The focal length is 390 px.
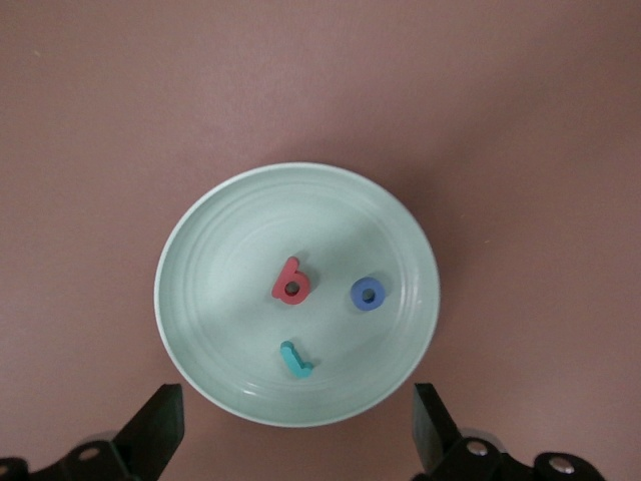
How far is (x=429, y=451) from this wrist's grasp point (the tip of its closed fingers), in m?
0.059

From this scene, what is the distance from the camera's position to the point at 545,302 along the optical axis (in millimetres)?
311

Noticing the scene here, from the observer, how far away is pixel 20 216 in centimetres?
26.6

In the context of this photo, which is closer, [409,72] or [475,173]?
[409,72]

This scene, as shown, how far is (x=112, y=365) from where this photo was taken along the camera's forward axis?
0.299m

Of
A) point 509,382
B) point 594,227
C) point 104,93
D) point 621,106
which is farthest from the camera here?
point 509,382

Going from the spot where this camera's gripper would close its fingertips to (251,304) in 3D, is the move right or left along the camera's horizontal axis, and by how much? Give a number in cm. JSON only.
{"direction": "left", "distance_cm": 4.3}

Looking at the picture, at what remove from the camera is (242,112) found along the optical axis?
26.0 cm

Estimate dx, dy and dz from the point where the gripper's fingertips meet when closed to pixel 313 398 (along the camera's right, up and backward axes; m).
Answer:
(0.003, -0.057, -0.138)

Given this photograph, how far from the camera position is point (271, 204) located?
0.270m

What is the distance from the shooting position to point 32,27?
0.238m

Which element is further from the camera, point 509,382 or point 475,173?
point 509,382

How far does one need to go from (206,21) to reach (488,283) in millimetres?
272

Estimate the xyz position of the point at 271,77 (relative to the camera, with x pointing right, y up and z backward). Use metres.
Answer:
(-0.034, 0.111, -0.256)

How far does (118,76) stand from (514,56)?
264mm

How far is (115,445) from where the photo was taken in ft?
0.367

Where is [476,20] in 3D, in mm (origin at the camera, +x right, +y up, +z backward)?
(101, 149, -255)

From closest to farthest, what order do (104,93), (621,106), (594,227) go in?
(104,93) < (621,106) < (594,227)

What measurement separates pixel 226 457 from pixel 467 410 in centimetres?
20.9

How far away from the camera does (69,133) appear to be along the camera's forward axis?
25.5cm

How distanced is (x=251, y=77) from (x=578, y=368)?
34.9cm

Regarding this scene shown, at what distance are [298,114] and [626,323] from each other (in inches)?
12.40

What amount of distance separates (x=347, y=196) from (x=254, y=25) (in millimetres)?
125

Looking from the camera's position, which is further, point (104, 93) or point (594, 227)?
point (594, 227)

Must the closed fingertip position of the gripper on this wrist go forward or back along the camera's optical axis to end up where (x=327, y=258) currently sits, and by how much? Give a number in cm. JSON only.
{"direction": "forward", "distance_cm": 12.0}

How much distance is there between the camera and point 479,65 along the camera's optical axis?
0.861 ft

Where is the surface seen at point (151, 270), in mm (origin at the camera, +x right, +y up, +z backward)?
(-126, -18, -282)
